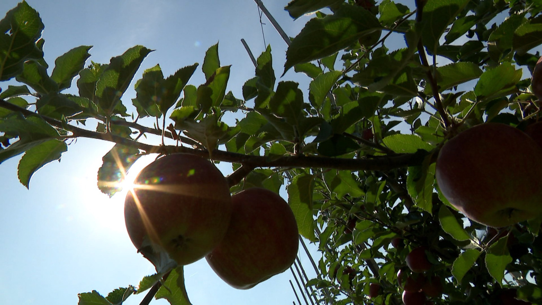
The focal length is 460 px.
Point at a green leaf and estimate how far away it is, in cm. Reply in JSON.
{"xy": [331, 35], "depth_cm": 33.3}
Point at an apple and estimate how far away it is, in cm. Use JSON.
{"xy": [178, 208], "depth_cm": 32.4}
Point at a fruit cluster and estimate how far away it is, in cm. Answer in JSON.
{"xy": [210, 222], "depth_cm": 32.9}
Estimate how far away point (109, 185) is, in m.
0.390
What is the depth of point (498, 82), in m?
0.374
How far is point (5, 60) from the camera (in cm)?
38.3
